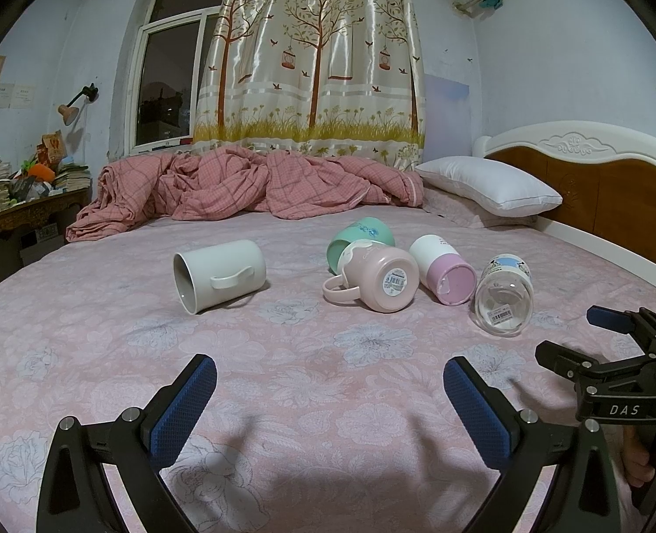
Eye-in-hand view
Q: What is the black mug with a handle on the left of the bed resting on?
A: That mug is white, not black; it's lying on the bedspread.
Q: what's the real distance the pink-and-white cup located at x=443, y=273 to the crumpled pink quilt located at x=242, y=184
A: That's roughly 848 mm.
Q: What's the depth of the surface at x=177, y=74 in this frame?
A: 1142 mm, roughly.
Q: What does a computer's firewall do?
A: Filters network traffic to block unwanted connections
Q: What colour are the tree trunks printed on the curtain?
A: Reddish brown
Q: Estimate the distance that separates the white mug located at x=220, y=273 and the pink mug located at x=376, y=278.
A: Approximately 183 mm.
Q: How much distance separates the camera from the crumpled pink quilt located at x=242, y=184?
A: 952 mm from the camera.
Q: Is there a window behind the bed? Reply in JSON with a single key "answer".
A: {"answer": "yes"}
